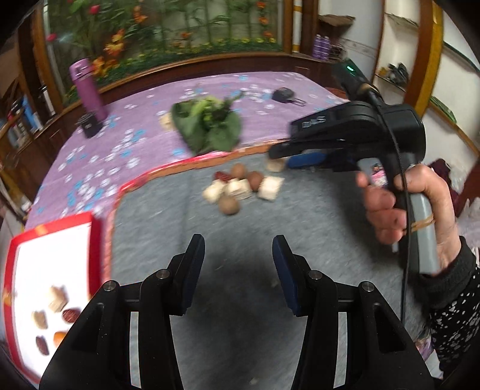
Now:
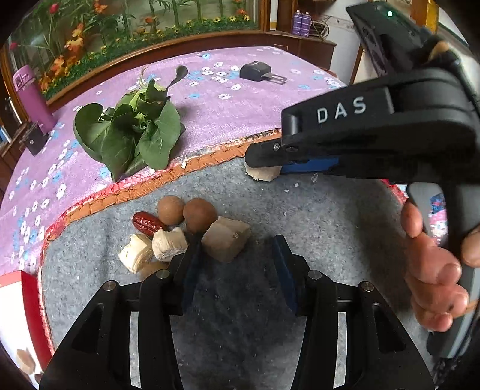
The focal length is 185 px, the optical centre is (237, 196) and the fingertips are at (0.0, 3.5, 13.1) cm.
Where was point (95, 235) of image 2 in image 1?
[178, 185]
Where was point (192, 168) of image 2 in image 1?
[247, 153]
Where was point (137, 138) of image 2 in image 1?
[206, 132]
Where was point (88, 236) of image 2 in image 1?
[170, 186]
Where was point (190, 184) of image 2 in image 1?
[247, 161]
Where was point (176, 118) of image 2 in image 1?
[239, 122]
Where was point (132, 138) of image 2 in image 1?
[204, 131]
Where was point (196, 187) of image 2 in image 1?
[251, 163]
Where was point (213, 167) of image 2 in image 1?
[260, 154]
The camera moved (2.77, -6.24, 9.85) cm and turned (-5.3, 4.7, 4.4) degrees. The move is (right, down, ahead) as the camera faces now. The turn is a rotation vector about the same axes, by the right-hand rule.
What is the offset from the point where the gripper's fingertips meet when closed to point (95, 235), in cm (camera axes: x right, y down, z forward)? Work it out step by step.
In image 1: (178, 185)
Lens distortion: too large to triangulate
Estimated depth ≈ 12.4 cm
Right of the camera ≈ -12.5 cm
Down from the camera ≈ 3.4 cm
From the fingertips = (right, down, depth) - fingertips = (-12.5, 3.4, 12.4) - (0.0, 3.5, 13.1) = (-12.5, -0.1, -0.7) cm
Between the fingers? no
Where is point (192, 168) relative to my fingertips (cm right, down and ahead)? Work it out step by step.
In image 1: (247, 153)
Lens distortion: small
Corrected for the turn = (247, 153) rotated by (5.3, -4.7, -4.4) degrees = (228, 134)
Shift in x = 228 - 192 = 36 px
Pixels from centre = 228 - 237 = -9 px
Depth = (focal length × move right - pixels from centre × move ahead) / shift = (185 × 2.77 - (-9) × 9.85) / 36 = (512.45 - (-88.65)) / 36 = 601.1 / 36 = 16.7 cm
Right of the camera ≈ -4.2 cm
Down from the camera ≈ -2.6 cm
From the fingertips = (right, down, depth) - fingertips = (-4.2, -2.6, 16.7) - (0.0, 3.5, 13.1) = (-4.2, -6.1, 3.6) cm
Between the fingers? no
